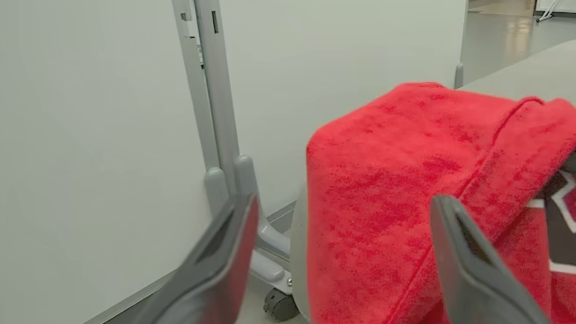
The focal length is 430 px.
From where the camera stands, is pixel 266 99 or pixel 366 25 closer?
pixel 266 99

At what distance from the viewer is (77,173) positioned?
624 mm

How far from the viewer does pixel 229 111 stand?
0.786 meters

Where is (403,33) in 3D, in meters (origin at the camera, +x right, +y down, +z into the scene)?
(0.302, -0.335, 1.112)

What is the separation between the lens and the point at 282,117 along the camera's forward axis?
0.877 m

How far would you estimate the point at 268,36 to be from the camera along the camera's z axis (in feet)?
2.645

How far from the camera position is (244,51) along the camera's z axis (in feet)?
2.554

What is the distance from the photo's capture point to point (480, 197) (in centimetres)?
13.2

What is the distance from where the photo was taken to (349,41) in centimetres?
96.7

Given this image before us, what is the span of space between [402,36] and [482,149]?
1049mm

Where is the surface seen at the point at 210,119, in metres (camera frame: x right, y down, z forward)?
(-0.130, -0.073, 0.763)

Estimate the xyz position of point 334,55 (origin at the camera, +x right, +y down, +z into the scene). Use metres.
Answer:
(0.103, -0.230, 0.945)

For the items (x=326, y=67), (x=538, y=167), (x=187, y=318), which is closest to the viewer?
(x=187, y=318)

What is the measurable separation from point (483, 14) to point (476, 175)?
443.0 centimetres

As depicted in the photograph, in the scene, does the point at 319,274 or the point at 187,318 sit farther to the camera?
the point at 319,274

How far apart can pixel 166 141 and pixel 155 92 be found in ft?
0.258

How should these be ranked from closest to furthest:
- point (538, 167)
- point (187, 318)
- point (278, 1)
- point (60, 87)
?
point (187, 318)
point (538, 167)
point (60, 87)
point (278, 1)

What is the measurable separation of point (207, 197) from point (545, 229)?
0.701 meters

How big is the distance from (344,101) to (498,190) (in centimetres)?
89.2

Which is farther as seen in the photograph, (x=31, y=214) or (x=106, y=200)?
(x=106, y=200)

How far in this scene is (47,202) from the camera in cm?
60.4

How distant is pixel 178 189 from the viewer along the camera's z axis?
748 millimetres

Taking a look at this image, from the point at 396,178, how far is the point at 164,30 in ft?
1.976
